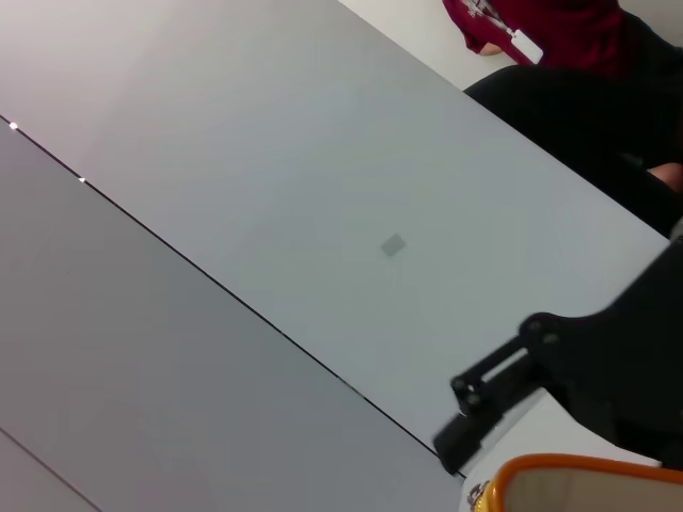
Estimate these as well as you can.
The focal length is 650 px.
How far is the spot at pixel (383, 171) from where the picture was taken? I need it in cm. 74.1 centimeters
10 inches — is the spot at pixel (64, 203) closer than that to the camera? no
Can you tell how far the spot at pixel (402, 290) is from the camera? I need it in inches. 30.3 inches
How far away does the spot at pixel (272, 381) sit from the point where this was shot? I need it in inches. 29.3 inches
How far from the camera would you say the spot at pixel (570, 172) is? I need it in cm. 70.3 centimeters
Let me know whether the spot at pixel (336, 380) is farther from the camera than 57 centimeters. yes
